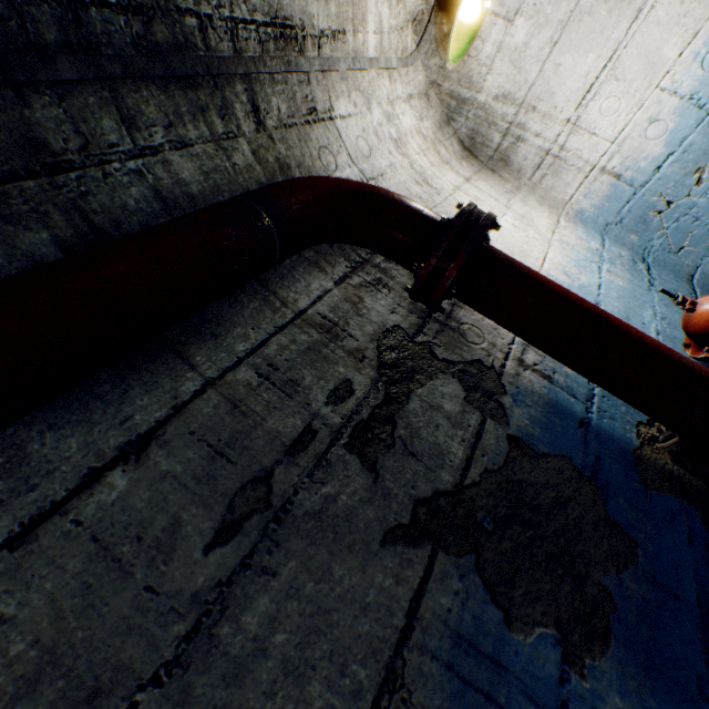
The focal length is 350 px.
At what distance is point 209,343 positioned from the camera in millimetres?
956

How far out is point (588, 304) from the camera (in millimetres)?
1145

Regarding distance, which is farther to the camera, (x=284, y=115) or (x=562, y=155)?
(x=562, y=155)

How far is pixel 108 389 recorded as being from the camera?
790 millimetres

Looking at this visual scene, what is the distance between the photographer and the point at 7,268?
77cm

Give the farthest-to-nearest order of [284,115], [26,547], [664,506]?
[284,115] → [664,506] → [26,547]

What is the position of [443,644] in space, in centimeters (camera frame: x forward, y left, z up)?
(70, -18, -58)

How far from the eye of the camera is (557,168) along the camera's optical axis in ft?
8.64

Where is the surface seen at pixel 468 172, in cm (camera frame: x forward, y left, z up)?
(251, -80, 129)

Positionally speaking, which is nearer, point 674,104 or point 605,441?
point 605,441

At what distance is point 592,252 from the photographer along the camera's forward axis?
229 centimetres

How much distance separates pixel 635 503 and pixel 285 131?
1.81m

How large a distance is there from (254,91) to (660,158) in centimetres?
262

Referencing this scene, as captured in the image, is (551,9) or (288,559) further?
(551,9)

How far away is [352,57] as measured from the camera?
1782 mm

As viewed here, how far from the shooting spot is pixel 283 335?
1.08m

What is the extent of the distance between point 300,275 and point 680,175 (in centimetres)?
273

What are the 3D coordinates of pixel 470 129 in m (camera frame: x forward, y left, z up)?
(2.69, -0.88, 1.71)

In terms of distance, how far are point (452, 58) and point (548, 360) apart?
1.74m

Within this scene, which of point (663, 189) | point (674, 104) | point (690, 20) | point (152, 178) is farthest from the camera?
point (663, 189)

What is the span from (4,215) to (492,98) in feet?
9.63

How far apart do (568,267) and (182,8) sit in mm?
2063

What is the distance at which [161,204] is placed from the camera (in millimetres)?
1031
